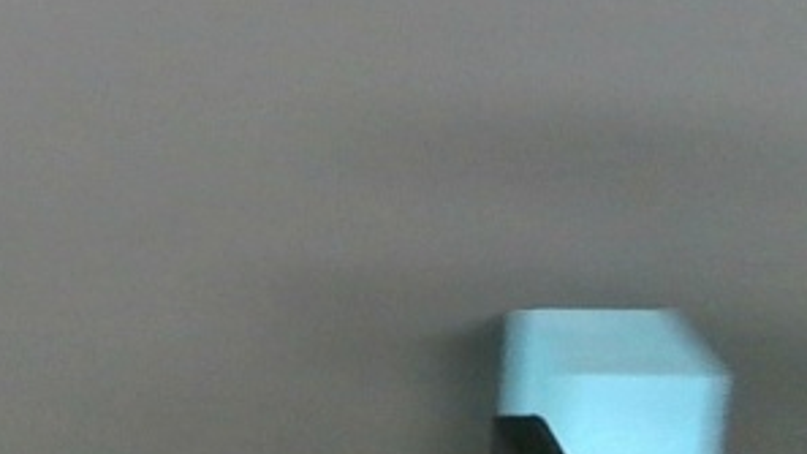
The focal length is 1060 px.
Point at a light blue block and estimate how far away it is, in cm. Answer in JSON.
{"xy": [629, 387], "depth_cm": 38.5}
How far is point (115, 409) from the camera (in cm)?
44.9
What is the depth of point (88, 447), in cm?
45.3
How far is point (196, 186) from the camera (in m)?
0.43
